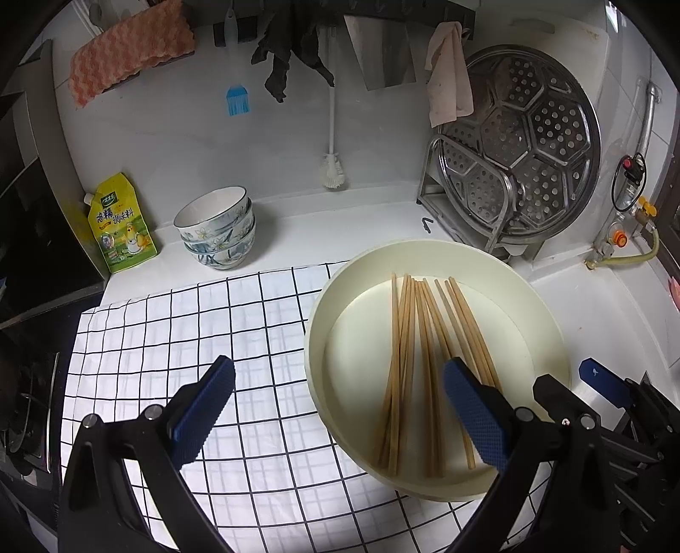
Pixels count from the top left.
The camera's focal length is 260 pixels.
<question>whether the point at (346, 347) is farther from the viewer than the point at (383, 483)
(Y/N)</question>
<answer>Y.</answer>
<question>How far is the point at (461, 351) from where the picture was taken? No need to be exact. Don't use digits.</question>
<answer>Twenty-seven centimetres.</answer>
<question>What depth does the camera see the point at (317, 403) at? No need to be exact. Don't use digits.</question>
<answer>Nineteen centimetres.</answer>
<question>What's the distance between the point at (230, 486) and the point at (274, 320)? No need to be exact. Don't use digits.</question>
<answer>Twenty-one centimetres.</answer>
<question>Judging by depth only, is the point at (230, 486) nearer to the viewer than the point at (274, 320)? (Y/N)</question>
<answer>Y.</answer>
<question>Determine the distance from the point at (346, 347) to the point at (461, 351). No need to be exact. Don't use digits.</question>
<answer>Fourteen centimetres.</answer>
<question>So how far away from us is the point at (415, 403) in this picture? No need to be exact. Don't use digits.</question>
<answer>Twenty-four centimetres.</answer>
